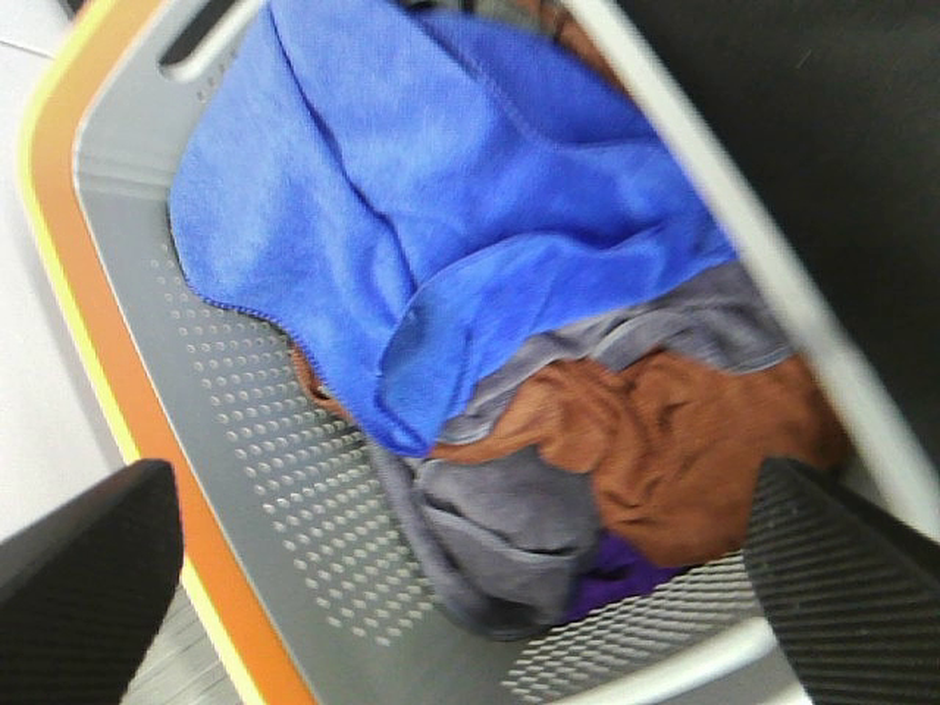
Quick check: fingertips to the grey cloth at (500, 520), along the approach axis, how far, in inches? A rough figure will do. Around 9 inches forward.
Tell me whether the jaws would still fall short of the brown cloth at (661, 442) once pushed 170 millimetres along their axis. yes
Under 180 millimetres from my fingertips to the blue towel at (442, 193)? no
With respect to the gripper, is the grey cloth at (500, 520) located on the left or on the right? Going by the photo, right.
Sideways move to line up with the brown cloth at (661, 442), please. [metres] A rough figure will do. Looks like 0.10 metres right.
